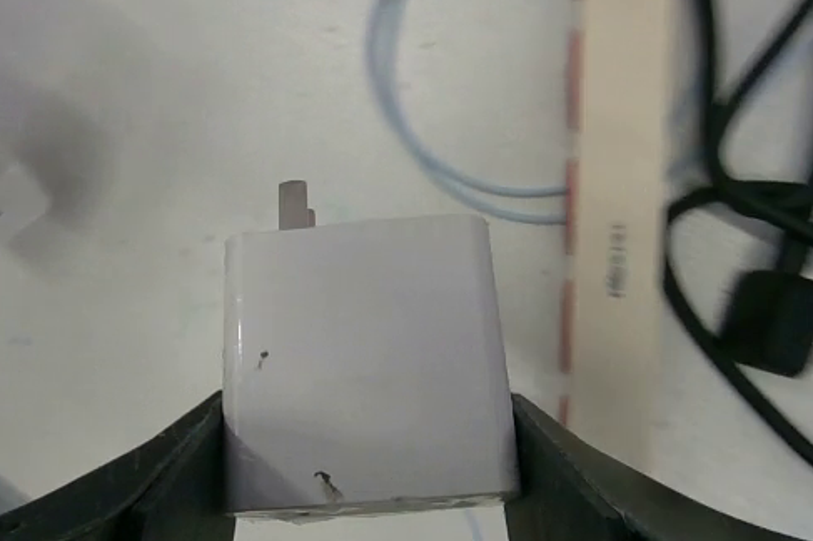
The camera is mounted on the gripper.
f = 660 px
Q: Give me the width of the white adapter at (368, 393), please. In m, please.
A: 0.052 metres
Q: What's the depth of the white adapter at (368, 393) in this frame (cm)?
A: 12.0 centimetres
